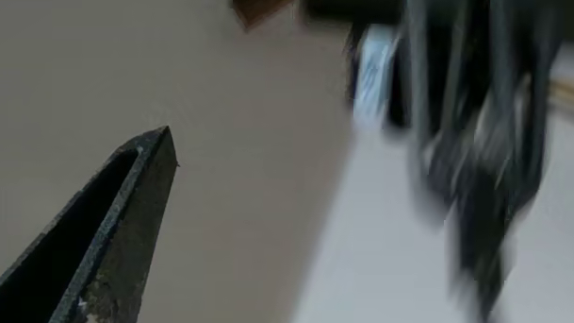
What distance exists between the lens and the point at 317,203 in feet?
1.834

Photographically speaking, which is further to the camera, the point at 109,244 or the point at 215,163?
the point at 215,163

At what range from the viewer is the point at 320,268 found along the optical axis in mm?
529

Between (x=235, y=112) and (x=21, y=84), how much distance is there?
0.613ft

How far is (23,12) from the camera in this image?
602 mm

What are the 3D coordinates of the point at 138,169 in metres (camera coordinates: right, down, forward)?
(-0.025, 0.001, 0.107)

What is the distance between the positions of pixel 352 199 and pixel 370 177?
1.25 inches

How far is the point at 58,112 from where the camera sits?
56.0 cm

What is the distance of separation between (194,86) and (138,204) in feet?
1.646

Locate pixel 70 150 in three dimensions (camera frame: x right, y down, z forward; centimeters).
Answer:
(-18.2, -0.9, 54.5)

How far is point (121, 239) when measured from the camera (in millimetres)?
97

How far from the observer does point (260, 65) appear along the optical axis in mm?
622

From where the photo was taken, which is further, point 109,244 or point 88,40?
point 88,40

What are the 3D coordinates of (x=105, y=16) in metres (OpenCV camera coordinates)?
(-0.173, -0.140, 0.616)

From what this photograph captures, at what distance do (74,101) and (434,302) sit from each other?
36.6 centimetres

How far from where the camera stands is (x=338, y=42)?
2.163ft

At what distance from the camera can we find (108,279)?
91 mm

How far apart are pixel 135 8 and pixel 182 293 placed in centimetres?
29.3

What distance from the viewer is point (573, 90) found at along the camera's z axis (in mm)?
611

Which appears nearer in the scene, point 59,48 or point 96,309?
point 96,309

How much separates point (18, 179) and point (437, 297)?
368 millimetres
